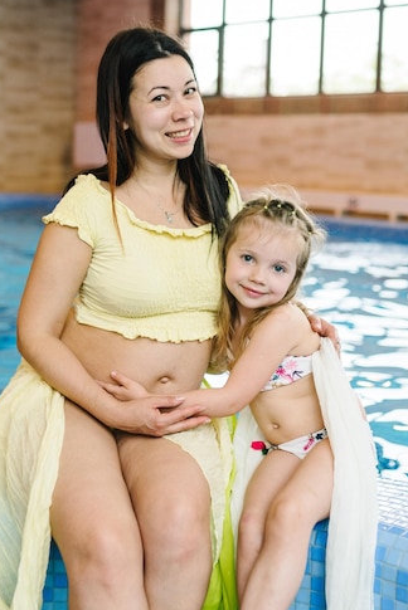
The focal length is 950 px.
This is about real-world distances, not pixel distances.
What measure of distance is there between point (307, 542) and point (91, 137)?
17.0 meters

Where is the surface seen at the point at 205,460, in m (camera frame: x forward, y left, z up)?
(2.32, 0.00, -0.38)

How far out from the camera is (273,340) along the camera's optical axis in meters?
2.37

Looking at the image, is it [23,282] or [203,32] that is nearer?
[23,282]

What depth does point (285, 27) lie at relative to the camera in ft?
49.3

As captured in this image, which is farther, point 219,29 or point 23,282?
point 219,29

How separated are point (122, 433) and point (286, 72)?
13.6 metres

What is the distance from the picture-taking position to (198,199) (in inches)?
101

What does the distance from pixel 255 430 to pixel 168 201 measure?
2.16 feet

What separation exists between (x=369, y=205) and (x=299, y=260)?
37.6 ft

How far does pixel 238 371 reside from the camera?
7.73 feet

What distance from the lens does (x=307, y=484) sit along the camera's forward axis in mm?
2232

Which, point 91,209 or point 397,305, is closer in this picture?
point 91,209

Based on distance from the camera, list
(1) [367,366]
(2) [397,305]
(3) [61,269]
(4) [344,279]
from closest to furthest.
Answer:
(3) [61,269] < (1) [367,366] < (2) [397,305] < (4) [344,279]

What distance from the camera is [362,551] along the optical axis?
2.23m

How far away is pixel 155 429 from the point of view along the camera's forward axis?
228cm

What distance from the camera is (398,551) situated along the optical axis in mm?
2251

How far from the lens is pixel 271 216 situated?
94.7 inches

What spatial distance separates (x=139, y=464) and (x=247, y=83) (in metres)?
14.4

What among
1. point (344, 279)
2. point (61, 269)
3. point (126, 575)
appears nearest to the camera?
point (126, 575)

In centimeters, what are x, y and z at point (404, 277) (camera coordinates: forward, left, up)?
(851, -179, 25)

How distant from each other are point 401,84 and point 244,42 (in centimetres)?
299

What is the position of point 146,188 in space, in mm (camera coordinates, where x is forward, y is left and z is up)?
(2534, 153, 311)
